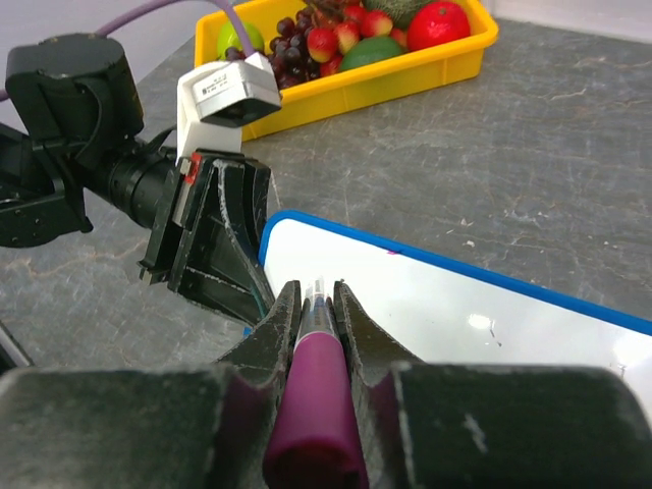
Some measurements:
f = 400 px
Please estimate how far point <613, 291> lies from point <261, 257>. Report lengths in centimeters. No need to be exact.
approx 30 cm

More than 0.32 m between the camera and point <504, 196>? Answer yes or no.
Yes.

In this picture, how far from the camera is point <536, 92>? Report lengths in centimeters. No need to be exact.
It's 47 cm away.

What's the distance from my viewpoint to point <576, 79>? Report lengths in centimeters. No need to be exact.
Roughly 47 cm from the viewpoint.

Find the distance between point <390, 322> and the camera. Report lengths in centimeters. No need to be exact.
The depth is 24 cm.

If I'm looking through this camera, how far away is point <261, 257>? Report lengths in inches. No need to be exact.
Around 11 in.

